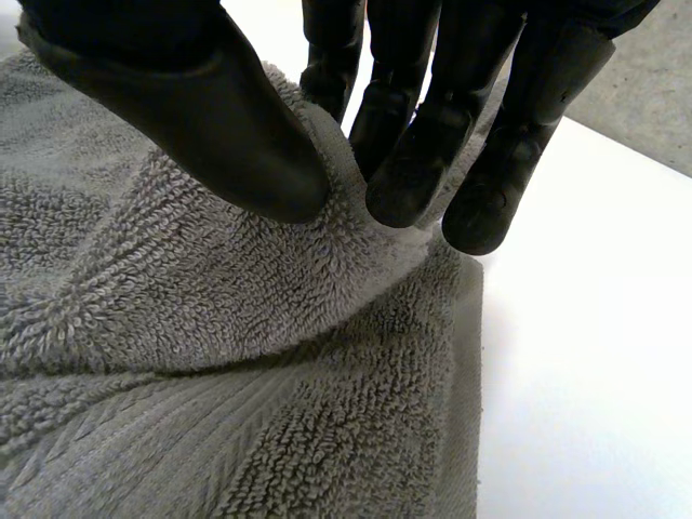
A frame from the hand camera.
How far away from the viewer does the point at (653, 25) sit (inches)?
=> 18.8
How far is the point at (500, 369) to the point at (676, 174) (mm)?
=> 396
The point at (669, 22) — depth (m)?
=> 0.469
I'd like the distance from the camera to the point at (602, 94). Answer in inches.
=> 21.0
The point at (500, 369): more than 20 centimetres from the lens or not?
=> Yes.
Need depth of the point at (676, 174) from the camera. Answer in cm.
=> 48.3
